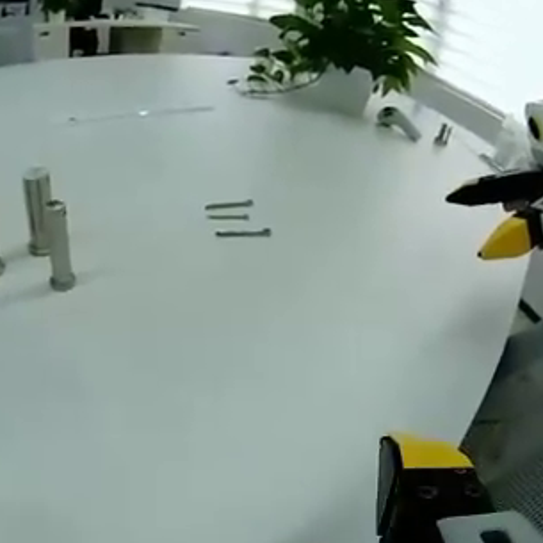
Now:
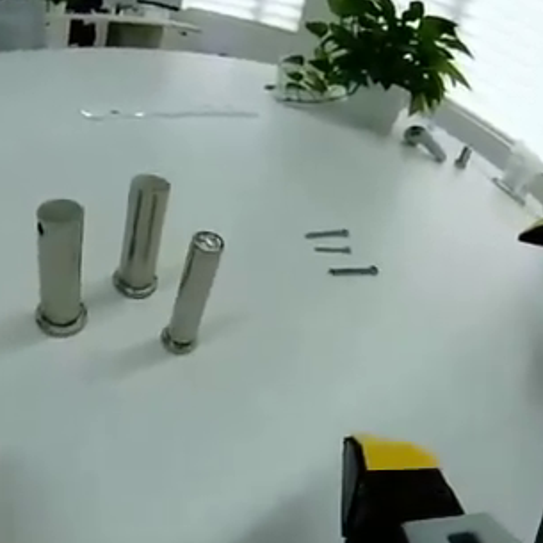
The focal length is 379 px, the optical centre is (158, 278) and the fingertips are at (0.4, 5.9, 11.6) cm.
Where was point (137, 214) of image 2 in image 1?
[30, 197]
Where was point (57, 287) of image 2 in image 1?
out of view
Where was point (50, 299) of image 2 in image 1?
out of view
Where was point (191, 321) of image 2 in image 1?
[62, 266]
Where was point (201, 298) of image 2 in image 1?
[63, 248]
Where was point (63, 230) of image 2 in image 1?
out of view
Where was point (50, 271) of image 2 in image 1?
out of view
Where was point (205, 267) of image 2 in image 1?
[57, 224]
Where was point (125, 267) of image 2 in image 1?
[33, 236]
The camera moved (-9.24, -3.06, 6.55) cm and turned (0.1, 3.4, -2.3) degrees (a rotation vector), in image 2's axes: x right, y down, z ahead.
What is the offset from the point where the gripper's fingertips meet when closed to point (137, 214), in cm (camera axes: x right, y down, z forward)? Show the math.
Match in image 1: (30, 197)
Lens distortion: too large to triangulate
Depth ≈ 17.9 cm
Right of the camera = (x - centre x) × depth / focal length = (137 - 158) × 17.9 / 379 = -1.0 cm
Down from the camera = (y - centre y) × depth / focal length = (214 - 278) × 17.9 / 379 = -3.0 cm
Offset = (right, down, depth) - fingertips = (-1.0, -3.0, 17.9) - (0.4, 5.9, 11.6) = (-1.4, -8.9, 6.3) cm
Between the fingers? no
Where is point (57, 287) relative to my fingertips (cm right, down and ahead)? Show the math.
Match in image 1: out of view, so can't triangulate
Depth ≈ 16.6 cm
Right of the camera = (x - centre x) × depth / focal length = (57 - 158) × 16.6 / 379 = -4.4 cm
Down from the camera = (y - centre y) × depth / focal length = (287 - 278) × 16.6 / 379 = 0.4 cm
Offset = (right, down, depth) - fingertips = (-4.4, 0.4, 16.6) - (0.4, 5.9, 11.6) = (-4.8, -5.5, 5.0) cm
Between the fingers? no
